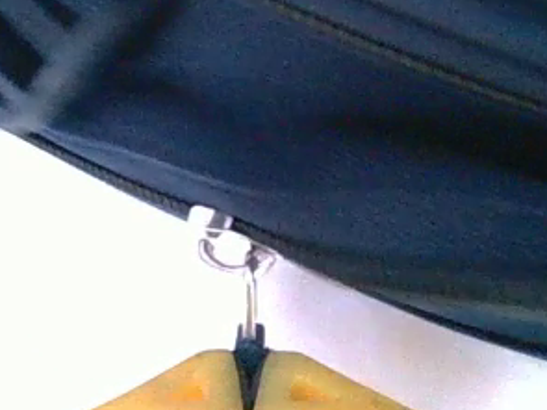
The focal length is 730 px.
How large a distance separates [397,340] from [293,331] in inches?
0.72

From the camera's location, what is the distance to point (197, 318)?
13.7 cm

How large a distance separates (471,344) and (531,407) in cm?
1.4

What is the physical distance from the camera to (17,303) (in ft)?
0.465

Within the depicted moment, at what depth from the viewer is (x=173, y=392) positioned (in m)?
0.082

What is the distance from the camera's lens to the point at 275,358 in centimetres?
9.0

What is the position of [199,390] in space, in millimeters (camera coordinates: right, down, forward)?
(-8, 20, 84)

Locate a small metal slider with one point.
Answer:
[225, 245]

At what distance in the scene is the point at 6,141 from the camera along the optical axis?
141 mm

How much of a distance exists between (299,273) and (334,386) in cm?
5.2

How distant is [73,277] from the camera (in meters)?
0.140

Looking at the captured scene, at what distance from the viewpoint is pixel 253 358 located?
9.2 cm

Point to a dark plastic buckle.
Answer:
(6, 38)

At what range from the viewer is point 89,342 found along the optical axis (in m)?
0.140

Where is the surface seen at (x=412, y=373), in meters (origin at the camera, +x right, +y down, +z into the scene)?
(0.024, 0.029, 0.133)
